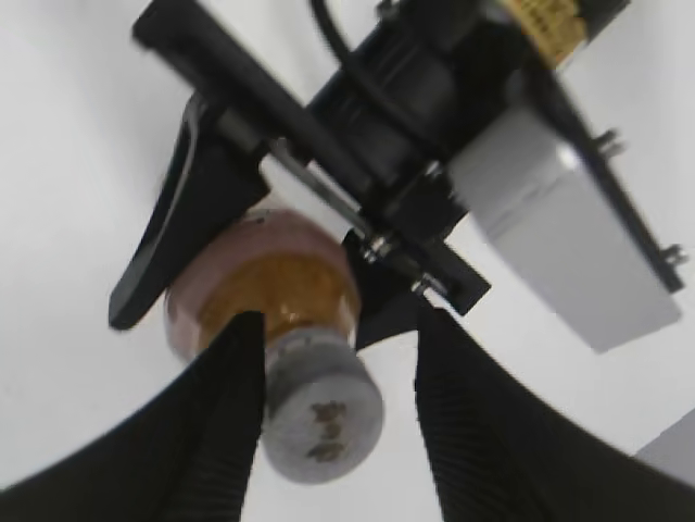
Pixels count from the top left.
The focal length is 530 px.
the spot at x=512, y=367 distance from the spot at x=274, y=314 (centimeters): 33.8
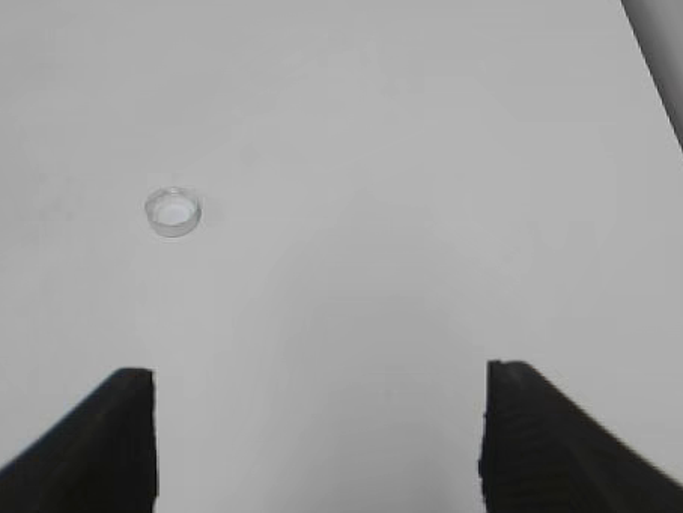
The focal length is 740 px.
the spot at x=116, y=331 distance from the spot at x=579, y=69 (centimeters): 38.1
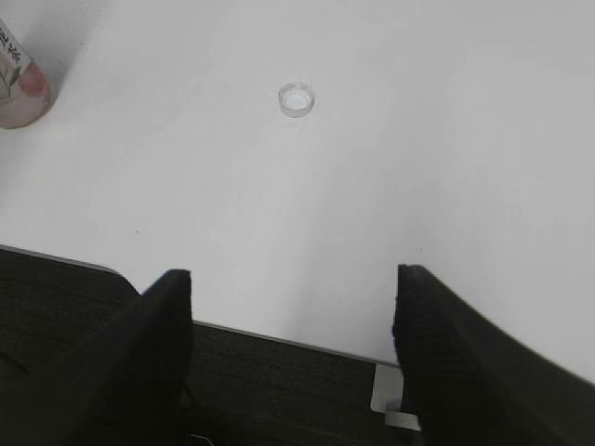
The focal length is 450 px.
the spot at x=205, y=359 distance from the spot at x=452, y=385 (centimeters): 110.5
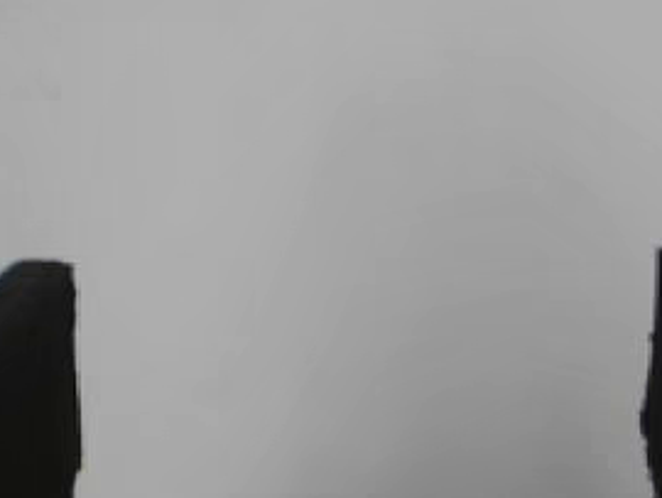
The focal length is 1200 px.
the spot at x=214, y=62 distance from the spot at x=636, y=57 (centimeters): 15.6
